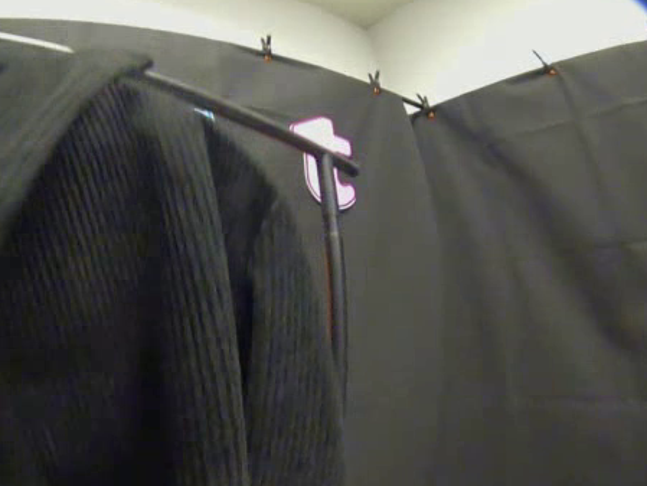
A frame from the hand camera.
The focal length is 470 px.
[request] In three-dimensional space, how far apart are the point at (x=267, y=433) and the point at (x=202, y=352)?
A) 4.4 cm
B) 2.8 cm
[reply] A
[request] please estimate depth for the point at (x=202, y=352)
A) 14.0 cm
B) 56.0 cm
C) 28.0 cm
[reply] A
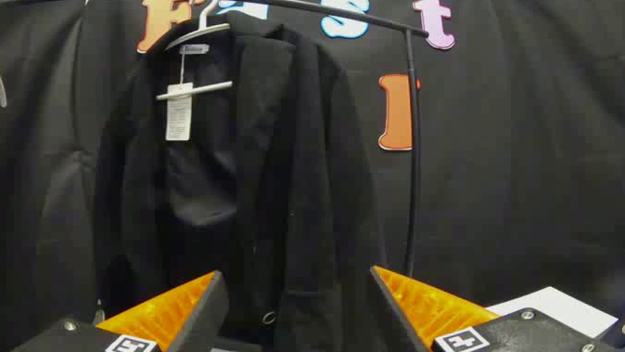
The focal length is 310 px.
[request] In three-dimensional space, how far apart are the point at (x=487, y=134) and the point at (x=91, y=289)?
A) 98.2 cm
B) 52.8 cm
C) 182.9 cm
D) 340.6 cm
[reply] C
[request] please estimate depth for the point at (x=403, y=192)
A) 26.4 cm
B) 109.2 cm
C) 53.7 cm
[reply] B
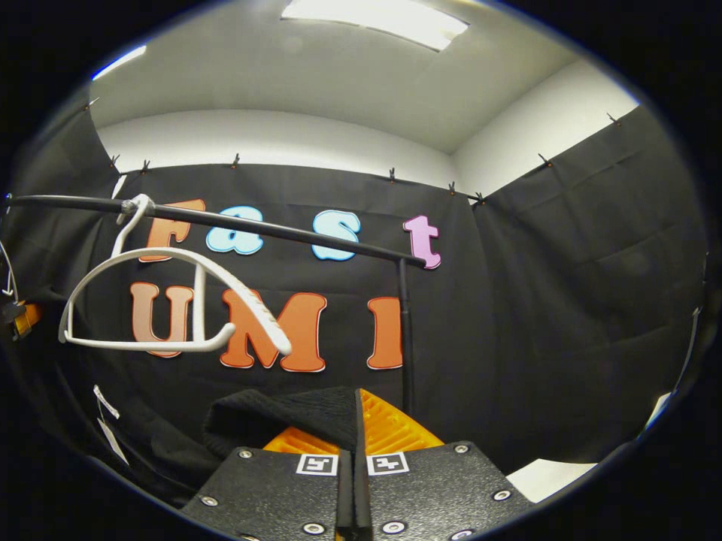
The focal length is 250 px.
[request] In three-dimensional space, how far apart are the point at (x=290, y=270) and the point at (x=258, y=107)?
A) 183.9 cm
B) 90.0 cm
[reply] A
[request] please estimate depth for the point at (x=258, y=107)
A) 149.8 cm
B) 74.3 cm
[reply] A
